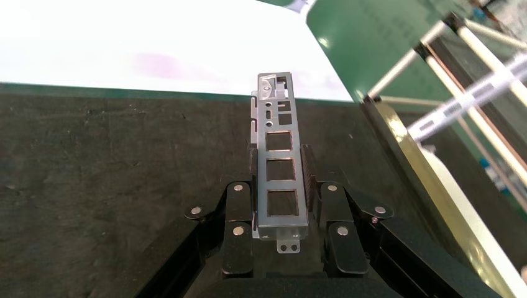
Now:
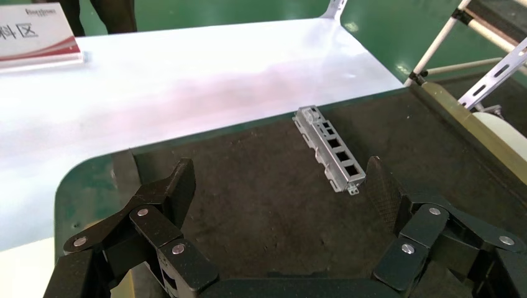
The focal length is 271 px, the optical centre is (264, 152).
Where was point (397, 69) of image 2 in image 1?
[354, 91]
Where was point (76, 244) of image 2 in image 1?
on the gripper
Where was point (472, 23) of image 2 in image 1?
[430, 60]
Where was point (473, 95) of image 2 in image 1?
[420, 129]
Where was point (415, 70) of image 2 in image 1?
[370, 94]
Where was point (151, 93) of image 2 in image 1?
[20, 22]
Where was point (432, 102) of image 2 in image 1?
[381, 125]
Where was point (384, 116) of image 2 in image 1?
[324, 128]
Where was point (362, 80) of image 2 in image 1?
[314, 85]
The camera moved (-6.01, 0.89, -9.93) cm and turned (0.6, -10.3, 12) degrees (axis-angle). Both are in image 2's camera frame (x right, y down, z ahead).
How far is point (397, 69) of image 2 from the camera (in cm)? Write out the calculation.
Match in image 1: (354, 91)
Lens distortion: small
With the camera's turn undone = (354, 91) rotated by (-0.6, 10.3, -12) degrees = (395, 65)
Parallax in y = 65 - 69 = -4 px, too small to triangulate
Estimated depth ≈ 180.5 cm
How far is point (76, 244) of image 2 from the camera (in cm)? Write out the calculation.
Match in image 1: it moves with the camera, so can't triangulate
Estimated depth ≈ 9.1 cm
